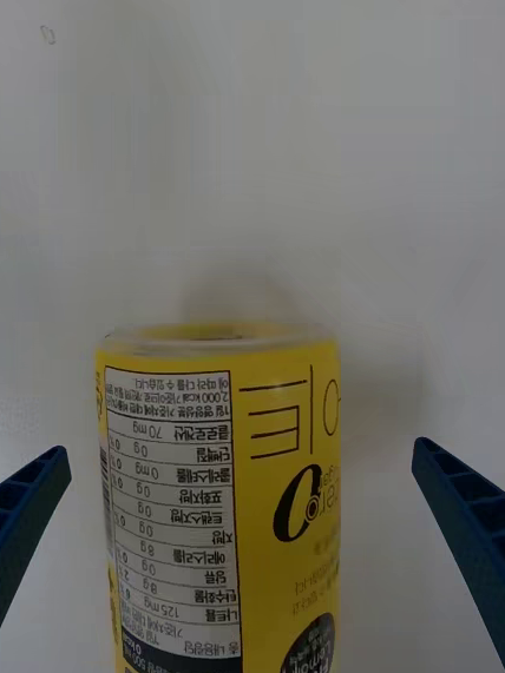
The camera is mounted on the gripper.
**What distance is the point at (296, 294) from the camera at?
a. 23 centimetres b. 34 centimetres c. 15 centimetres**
c

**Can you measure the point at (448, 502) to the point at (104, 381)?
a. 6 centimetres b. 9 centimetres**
b

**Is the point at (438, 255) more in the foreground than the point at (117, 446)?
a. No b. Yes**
a

